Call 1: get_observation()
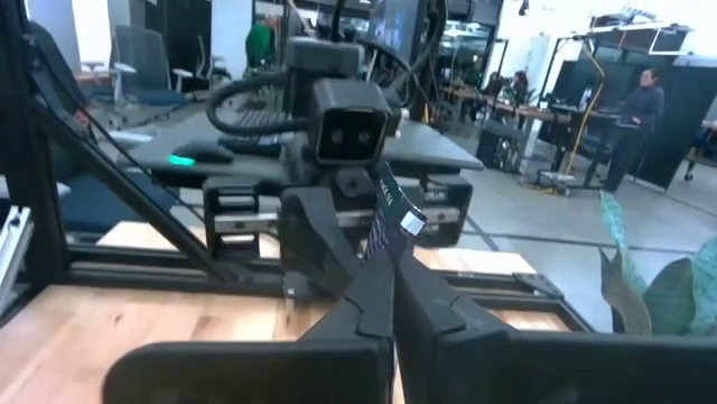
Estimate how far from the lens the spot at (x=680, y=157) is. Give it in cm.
About 451 cm.
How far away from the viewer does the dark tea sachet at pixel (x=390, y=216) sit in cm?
About 11 cm.
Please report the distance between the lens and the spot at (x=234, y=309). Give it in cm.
About 47 cm.
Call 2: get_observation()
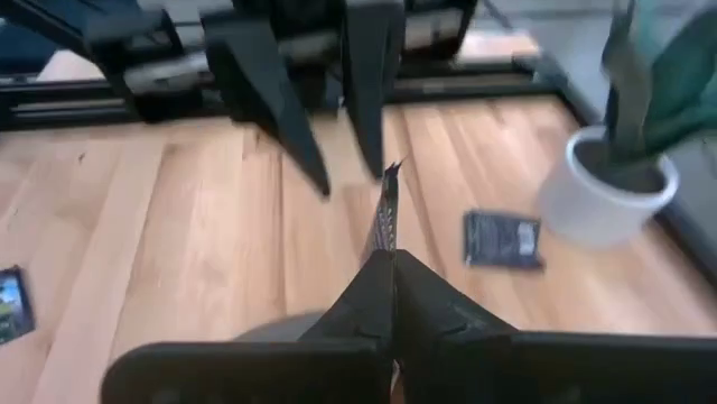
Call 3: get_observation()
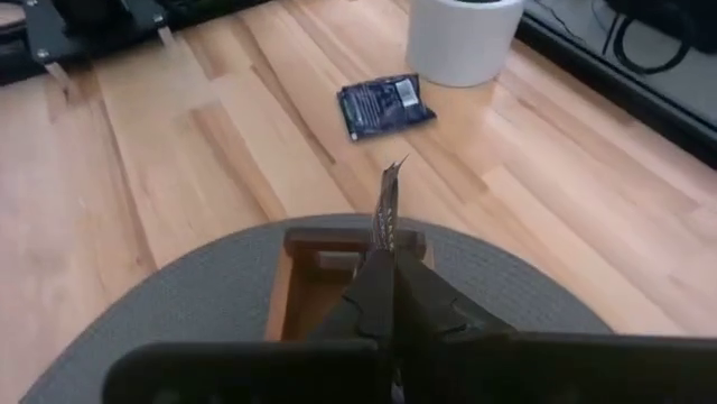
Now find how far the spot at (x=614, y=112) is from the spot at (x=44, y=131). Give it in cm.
About 49 cm.
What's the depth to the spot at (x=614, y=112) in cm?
About 31 cm.
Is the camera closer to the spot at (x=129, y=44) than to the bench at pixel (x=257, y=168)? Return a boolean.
False
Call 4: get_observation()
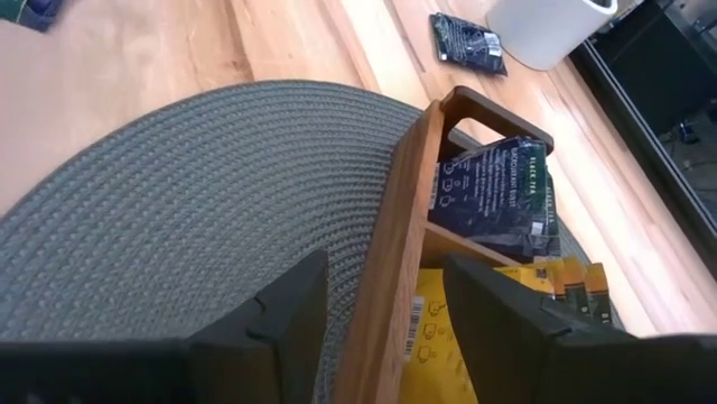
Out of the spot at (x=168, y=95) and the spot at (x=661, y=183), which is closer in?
The spot at (x=168, y=95).
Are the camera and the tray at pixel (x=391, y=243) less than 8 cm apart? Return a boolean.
False
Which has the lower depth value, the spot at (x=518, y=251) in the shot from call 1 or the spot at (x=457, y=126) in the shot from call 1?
The spot at (x=518, y=251) in the shot from call 1.
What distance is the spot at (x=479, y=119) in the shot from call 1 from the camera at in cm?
About 509 cm.
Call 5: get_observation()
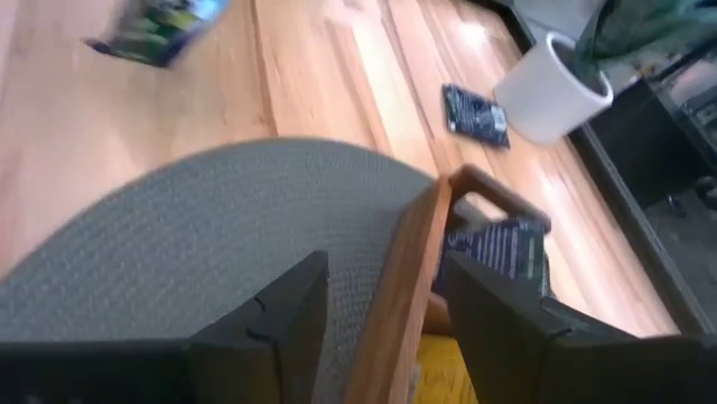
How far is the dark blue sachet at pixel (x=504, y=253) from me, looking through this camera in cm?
About 19 cm.
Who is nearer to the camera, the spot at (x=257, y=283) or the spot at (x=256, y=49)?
The spot at (x=257, y=283).
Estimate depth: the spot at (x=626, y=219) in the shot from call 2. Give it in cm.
About 32 cm.
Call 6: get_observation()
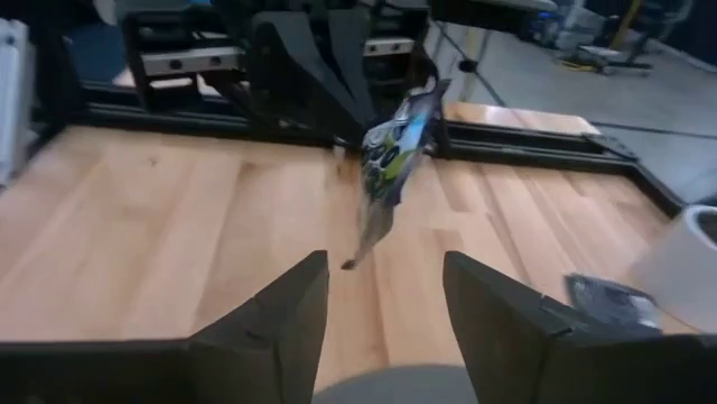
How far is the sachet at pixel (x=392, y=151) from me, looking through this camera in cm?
About 14 cm.
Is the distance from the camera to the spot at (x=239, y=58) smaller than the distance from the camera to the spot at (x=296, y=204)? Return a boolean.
True
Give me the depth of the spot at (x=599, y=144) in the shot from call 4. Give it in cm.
About 37 cm.
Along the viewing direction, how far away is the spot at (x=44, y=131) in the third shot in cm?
About 31 cm.
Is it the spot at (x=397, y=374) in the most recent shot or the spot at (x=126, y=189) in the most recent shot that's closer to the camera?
The spot at (x=397, y=374) in the most recent shot.
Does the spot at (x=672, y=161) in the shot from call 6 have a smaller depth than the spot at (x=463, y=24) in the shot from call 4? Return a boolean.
False
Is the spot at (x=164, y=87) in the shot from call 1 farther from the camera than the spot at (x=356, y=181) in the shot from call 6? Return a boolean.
True
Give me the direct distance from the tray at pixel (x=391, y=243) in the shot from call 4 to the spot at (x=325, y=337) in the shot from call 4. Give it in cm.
About 5 cm.
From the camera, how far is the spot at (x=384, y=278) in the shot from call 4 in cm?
About 16 cm.
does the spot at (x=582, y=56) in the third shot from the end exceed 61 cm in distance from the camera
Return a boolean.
False
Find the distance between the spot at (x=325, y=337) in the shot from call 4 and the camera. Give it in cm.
About 17 cm.
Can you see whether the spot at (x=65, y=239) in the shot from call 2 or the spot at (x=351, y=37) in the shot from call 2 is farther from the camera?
The spot at (x=65, y=239) in the shot from call 2.
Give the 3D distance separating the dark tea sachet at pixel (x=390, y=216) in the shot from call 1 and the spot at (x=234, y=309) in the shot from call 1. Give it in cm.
About 42 cm.
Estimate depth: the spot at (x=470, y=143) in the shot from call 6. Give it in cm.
About 49 cm.
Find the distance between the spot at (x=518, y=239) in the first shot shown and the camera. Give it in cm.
About 299 cm.
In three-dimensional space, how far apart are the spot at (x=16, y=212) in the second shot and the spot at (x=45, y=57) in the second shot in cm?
About 83 cm.
